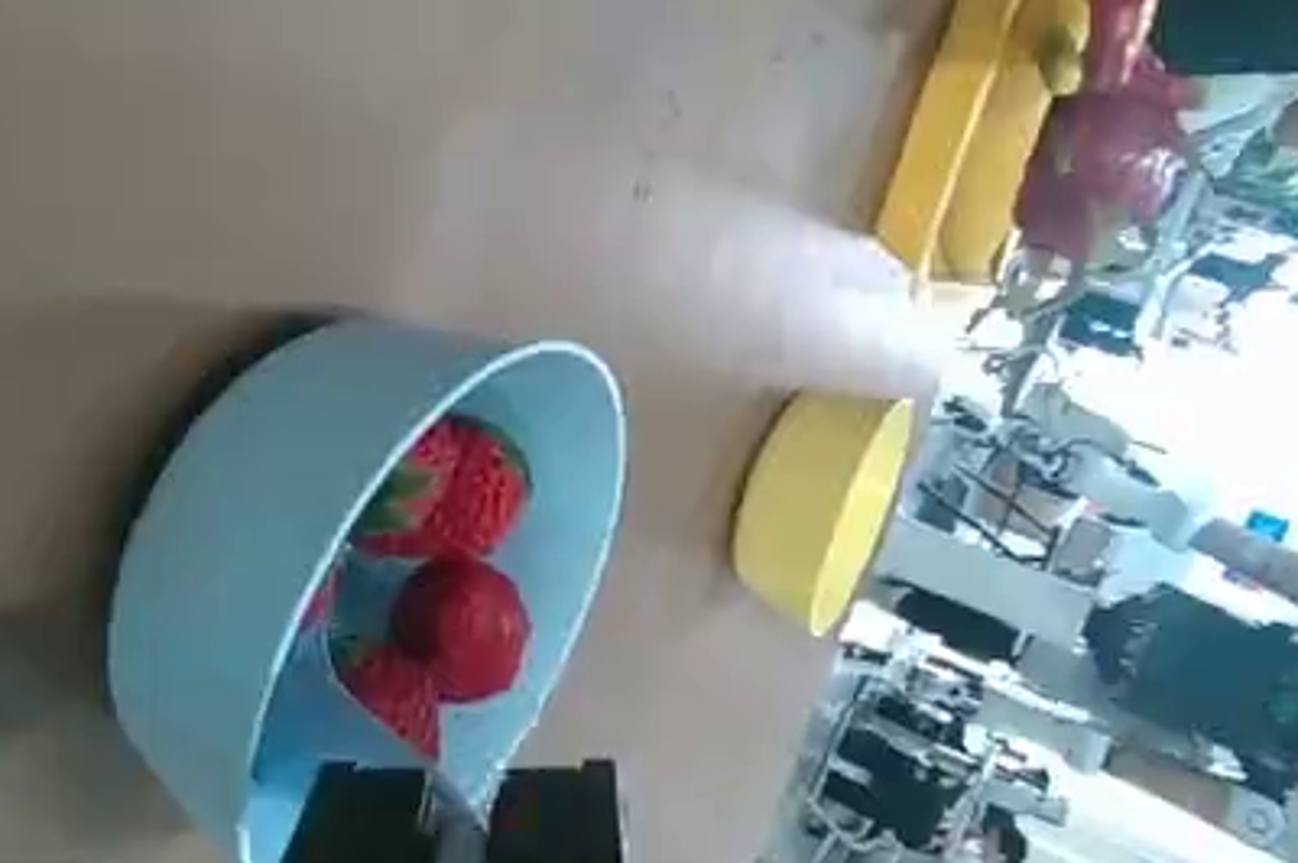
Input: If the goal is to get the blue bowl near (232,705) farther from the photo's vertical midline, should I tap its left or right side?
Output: right
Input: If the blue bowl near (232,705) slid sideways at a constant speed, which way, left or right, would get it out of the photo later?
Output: right
